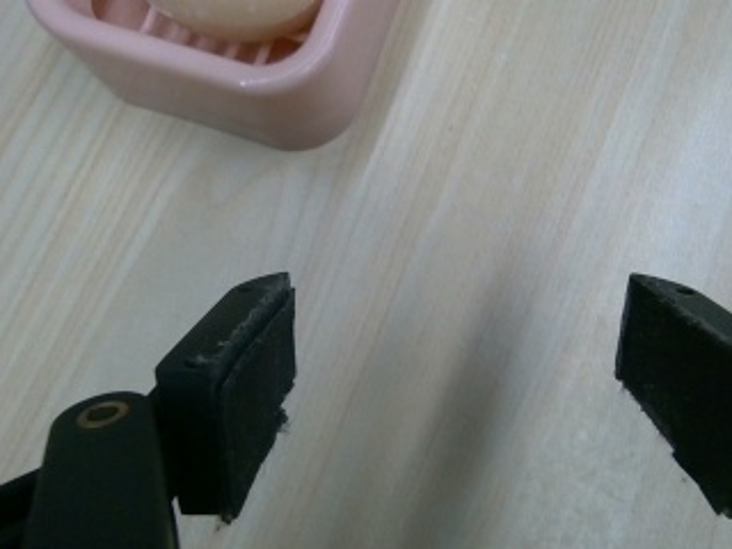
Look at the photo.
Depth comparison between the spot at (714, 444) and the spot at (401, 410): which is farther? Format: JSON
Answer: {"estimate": "spot at (401, 410)"}
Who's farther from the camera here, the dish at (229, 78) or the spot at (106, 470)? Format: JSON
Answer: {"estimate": "dish at (229, 78)"}
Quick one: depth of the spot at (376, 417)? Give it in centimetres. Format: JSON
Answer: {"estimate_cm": 13.9}
